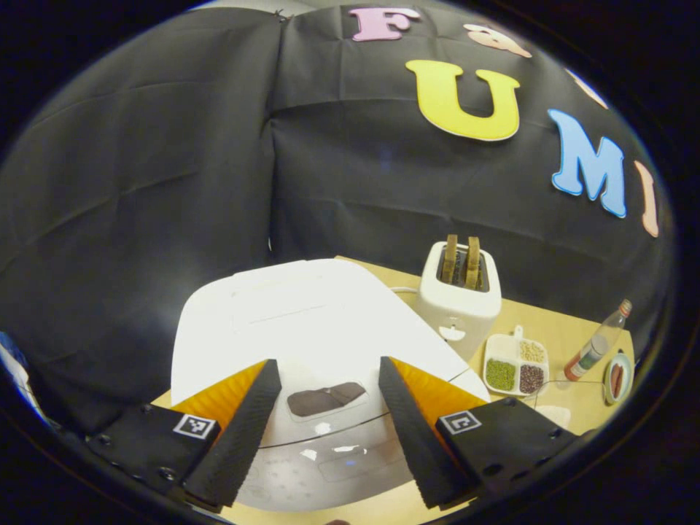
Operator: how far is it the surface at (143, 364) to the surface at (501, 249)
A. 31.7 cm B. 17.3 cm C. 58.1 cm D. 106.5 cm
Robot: D
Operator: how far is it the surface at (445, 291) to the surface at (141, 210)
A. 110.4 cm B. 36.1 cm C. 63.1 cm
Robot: C
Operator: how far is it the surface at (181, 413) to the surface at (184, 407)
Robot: 0.8 cm
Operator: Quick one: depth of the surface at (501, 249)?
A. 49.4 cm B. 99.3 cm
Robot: A
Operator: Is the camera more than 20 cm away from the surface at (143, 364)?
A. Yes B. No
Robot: A
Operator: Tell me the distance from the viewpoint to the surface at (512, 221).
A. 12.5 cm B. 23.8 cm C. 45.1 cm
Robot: C
